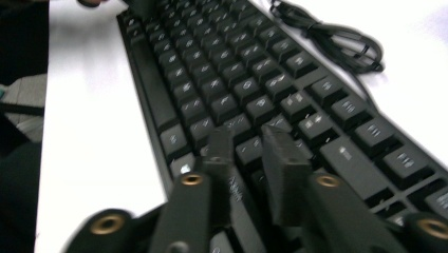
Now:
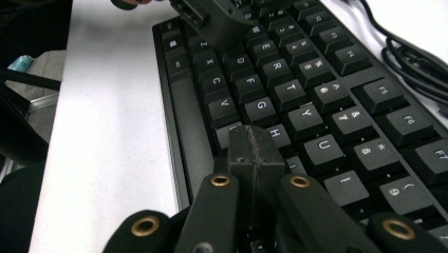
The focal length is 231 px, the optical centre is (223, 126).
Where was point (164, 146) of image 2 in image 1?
[130, 86]
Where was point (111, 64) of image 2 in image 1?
[86, 48]
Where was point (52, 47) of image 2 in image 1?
[24, 74]
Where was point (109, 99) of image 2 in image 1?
[88, 68]
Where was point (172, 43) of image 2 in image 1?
[130, 23]
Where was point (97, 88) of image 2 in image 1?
[78, 63]
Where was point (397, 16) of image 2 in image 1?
out of view
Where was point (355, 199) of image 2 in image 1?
[238, 77]
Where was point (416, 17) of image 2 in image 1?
out of view
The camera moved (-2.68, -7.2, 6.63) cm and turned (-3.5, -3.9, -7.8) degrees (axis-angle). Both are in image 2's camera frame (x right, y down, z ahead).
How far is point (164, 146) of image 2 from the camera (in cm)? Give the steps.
Match in image 1: (130, 86)
Lens distortion: small
Without the rotation = (130, 86) rotated by (3.5, 3.9, 7.8) degrees = (154, 61)
Shift in y = 61 - 146 = -85 px
Pixels from centre = 61 - 126 = -65 px
Depth = (focal length · move down - pixels from centre · move ahead) / shift = (231 · (-7.2) - (-65) · 6.63) / (-85) = (-1663.2 - (-430.95)) / (-85) = -1232.25 / (-85) = 14.5 cm
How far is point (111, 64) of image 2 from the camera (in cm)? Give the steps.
Match in image 1: (86, 48)
Lens distortion: small
Without the rotation = (86, 48) rotated by (3.5, 3.9, 7.8) degrees = (116, 18)
Shift in y = 18 - 64 = -46 px
Pixels from centre = 18 - 126 = -108 px
Depth = (focal length · move down - pixels from centre · move ahead) / shift = (231 · (-7.2) - (-108) · 6.63) / (-46) = (-1663.2 - (-716.04)) / (-46) = -947.16 / (-46) = 20.6 cm
